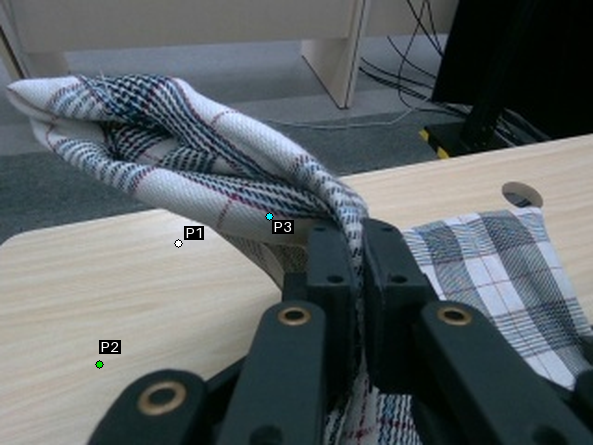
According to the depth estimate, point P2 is 306 millimetres from the camera.
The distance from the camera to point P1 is 389 millimetres.
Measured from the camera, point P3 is 132 millimetres away.
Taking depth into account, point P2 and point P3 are 247 millimetres apart.
